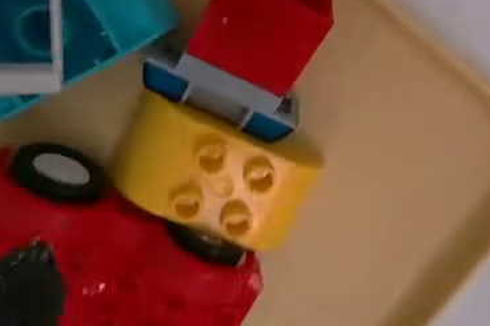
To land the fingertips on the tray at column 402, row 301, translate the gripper 3.8cm right, 9.6cm down and 7.8cm forward.
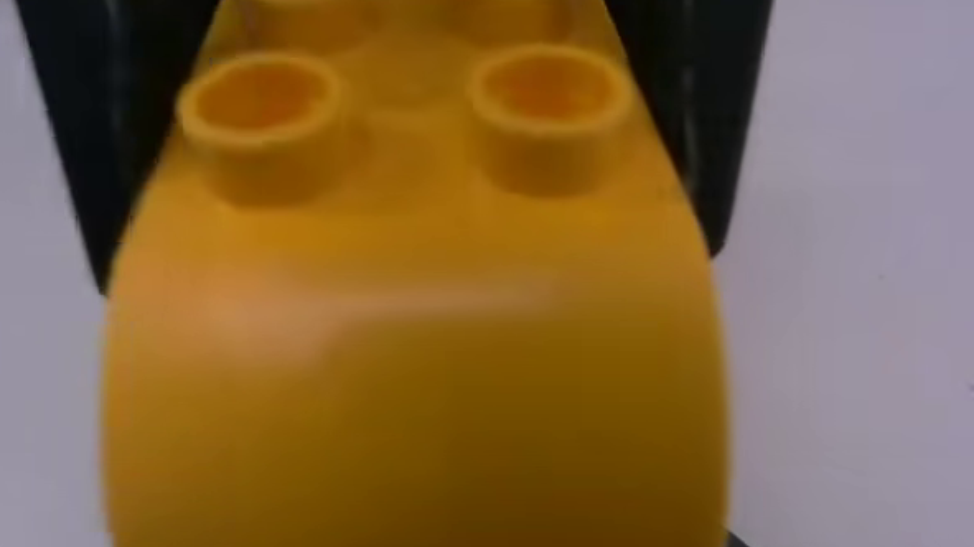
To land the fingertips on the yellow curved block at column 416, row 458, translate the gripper 0.2cm left, 4.9cm up and 4.1cm back.
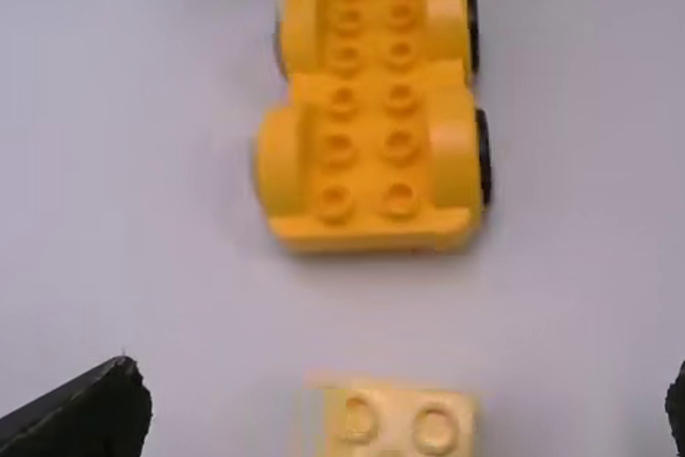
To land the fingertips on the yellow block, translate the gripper 0.2cm left, 1.9cm down and 0.2cm forward.
